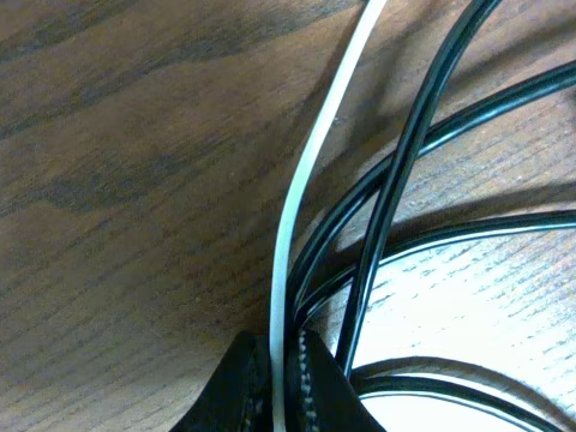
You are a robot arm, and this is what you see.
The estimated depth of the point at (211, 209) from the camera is 89 mm.
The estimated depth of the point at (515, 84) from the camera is 85 mm.
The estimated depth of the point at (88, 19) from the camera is 79 mm.
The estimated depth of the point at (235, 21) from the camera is 81 mm.
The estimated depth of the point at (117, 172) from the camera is 86 mm.
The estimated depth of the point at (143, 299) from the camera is 93 mm.
